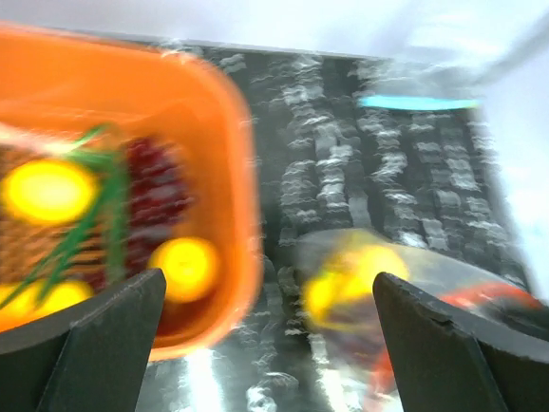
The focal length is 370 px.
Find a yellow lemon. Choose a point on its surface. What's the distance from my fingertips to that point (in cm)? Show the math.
Where the fingertips would meet: at (269, 279), depth ≈ 14.9 cm
Yellow lemon: at (43, 192), depth ≈ 36.1 cm
Ahead = object depth − fingertip depth = 36.1 − 14.9 = 21.2 cm
Right of the fingertips ≈ -22.5 cm
Down from the fingertips ≈ -5.8 cm
Straight-line distance = √(ahead² + right² + down²) = √(21.2² + (-22.5)² + (-5.8)²) = 31.5 cm
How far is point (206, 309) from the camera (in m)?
0.365
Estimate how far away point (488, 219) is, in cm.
69.5
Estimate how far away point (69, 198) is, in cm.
37.2
